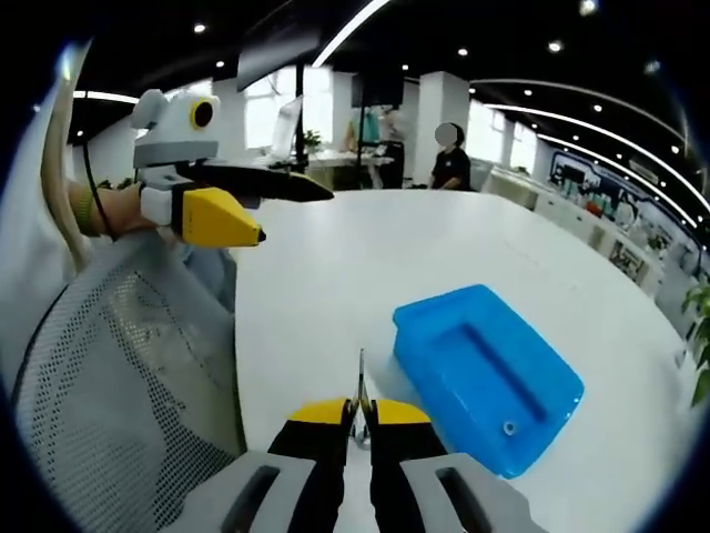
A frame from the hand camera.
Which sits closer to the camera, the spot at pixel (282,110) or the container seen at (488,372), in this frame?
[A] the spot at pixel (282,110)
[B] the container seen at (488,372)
B

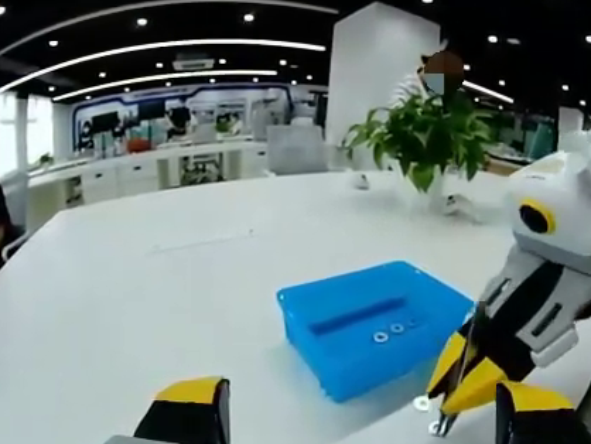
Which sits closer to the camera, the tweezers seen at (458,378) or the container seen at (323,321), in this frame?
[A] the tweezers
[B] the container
A

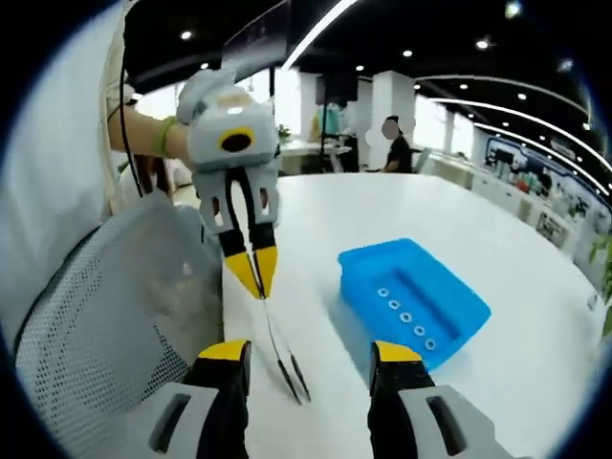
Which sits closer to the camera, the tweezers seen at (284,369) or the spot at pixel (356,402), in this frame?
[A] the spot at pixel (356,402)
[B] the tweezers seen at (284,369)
A

